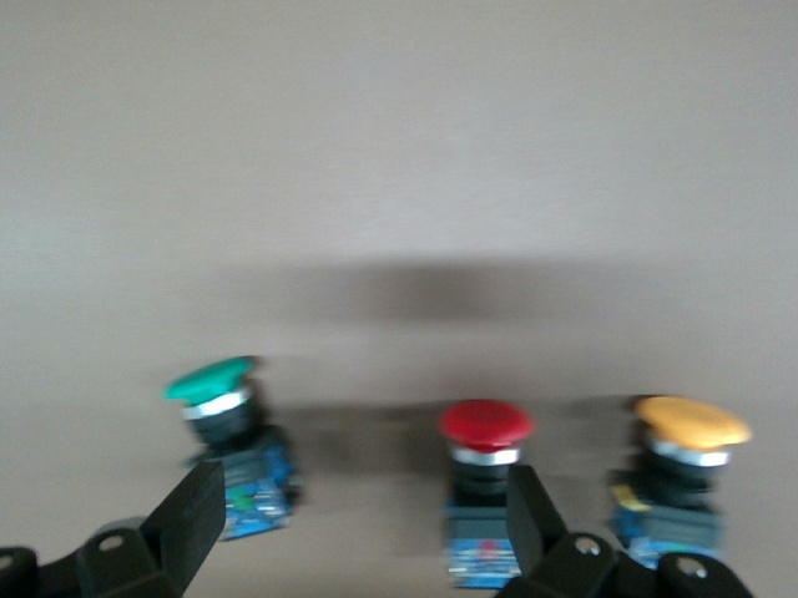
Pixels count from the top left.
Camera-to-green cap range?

8.6 inches.

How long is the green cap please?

1.6 inches.

